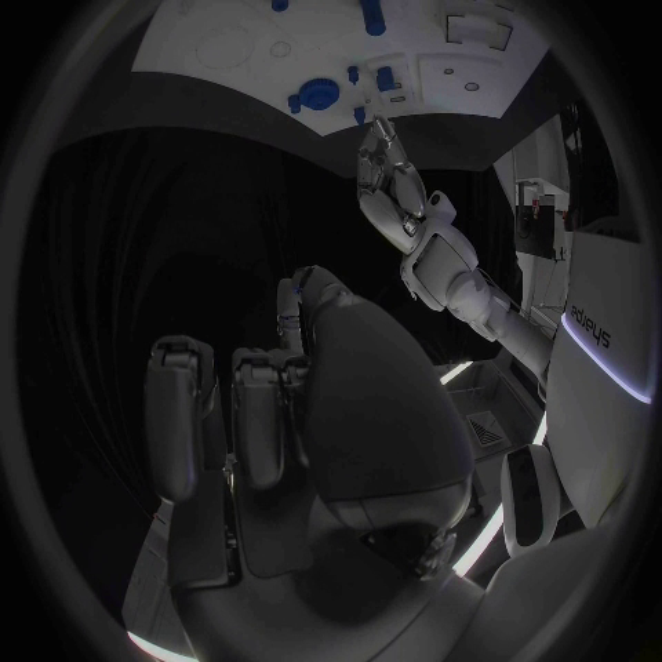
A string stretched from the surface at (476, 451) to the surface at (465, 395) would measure 0.95 m.
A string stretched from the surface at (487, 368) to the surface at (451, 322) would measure 2.22 m.
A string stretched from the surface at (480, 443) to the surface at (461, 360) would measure 1.51 m.
